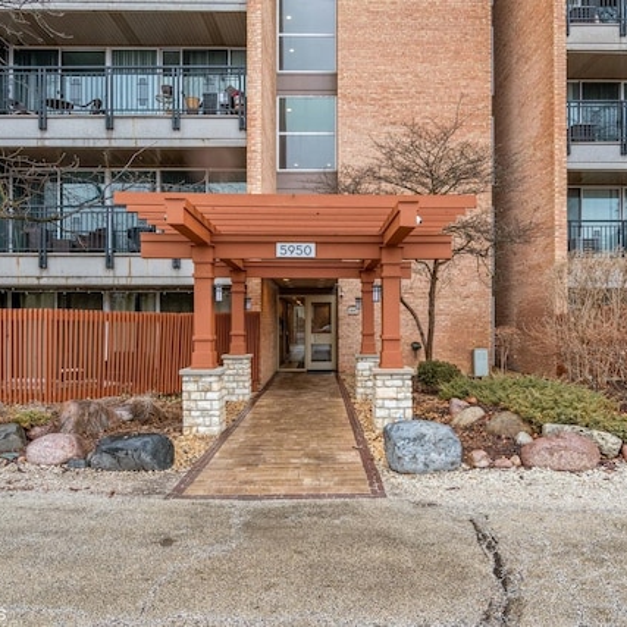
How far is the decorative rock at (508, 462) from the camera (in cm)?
634.8
